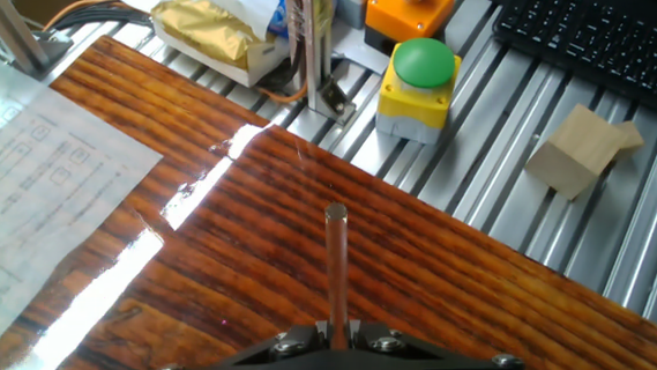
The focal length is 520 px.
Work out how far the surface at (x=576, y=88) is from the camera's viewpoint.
Somewhere near 0.600 meters.
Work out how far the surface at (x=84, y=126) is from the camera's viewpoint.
Somewhere near 0.562 meters.
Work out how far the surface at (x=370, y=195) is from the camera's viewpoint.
Somewhere near 0.530 meters.
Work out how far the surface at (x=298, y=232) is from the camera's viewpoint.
Somewhere near 0.512 meters.
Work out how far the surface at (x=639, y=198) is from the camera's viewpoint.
Somewhere near 0.535 meters.
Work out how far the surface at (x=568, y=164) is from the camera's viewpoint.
Somewhere near 0.498 meters.
